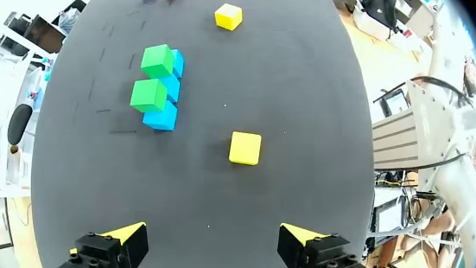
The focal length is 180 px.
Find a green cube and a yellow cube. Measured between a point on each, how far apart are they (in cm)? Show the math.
Green cube: pixel (149, 95), depth ≈ 17.4 cm
Yellow cube: pixel (244, 144), depth ≈ 18.5 cm
Difference across the image ≈ 11.3 cm
Depth difference = 18.5 - 17.4 = 1.1 cm
Straight-line distance = √(difference across the image² + depth difference²) = √(11.3² + 1.1²) = 11.4 cm
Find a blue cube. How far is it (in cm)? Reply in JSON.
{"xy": [162, 120], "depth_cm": 20.1}
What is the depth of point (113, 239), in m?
0.07
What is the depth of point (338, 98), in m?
0.20
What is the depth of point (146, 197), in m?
0.23
